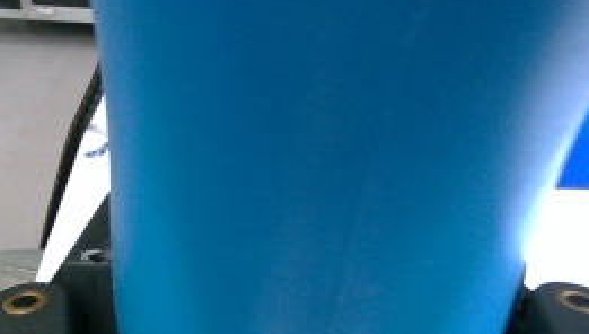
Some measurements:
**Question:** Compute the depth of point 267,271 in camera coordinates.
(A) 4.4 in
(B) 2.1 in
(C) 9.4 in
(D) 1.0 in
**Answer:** (B)

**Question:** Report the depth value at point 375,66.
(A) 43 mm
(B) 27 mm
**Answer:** (A)

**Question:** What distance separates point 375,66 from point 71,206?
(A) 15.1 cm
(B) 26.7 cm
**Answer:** (B)

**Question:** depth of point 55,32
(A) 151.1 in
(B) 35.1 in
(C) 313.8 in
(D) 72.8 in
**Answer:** (D)

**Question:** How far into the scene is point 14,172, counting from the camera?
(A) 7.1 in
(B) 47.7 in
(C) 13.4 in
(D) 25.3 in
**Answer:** (B)

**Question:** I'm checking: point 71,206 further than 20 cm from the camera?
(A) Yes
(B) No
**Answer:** (A)

